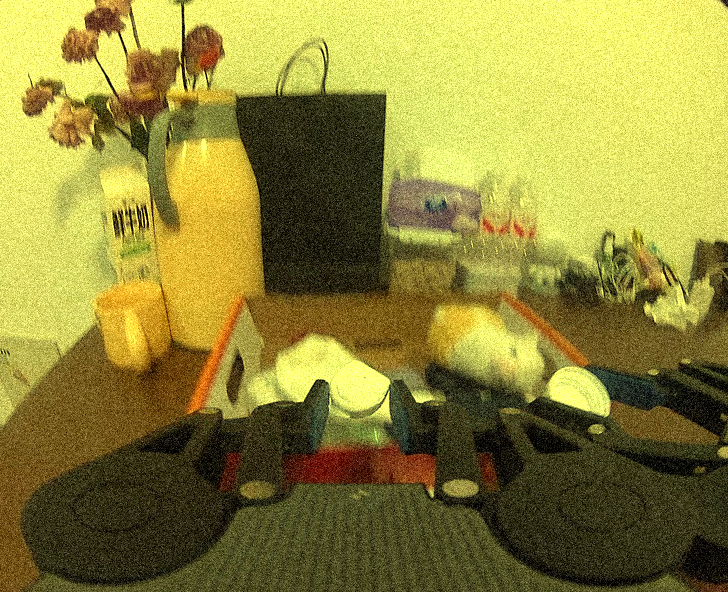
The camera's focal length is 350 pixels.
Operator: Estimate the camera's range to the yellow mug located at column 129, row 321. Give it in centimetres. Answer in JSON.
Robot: {"value_cm": 30.8}
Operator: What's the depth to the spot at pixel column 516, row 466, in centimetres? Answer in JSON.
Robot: {"value_cm": 6.9}
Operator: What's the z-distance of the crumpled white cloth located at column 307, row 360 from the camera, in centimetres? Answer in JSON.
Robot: {"value_cm": 25.2}
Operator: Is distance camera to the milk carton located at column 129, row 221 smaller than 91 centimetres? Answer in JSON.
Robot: {"value": true}
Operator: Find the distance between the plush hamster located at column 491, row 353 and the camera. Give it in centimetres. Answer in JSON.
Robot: {"value_cm": 26.6}
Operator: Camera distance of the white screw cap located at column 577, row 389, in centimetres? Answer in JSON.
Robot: {"value_cm": 16.3}
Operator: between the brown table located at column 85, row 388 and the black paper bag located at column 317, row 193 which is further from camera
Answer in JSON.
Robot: {"value": "black paper bag"}
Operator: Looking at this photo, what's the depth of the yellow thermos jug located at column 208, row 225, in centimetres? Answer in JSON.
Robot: {"value_cm": 34.6}
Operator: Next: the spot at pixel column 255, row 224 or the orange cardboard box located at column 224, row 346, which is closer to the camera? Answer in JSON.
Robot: {"value": "orange cardboard box located at column 224, row 346"}
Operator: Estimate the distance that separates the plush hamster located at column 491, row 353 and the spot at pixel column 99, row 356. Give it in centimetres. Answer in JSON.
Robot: {"value_cm": 45.7}
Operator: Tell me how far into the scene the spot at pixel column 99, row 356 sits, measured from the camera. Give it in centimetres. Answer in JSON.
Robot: {"value_cm": 35.0}
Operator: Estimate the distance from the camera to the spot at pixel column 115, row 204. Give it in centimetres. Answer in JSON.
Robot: {"value_cm": 38.0}
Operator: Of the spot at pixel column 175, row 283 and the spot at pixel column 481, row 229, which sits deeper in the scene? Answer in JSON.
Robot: {"value": "spot at pixel column 481, row 229"}
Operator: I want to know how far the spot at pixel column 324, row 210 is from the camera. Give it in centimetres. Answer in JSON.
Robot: {"value_cm": 49.4}
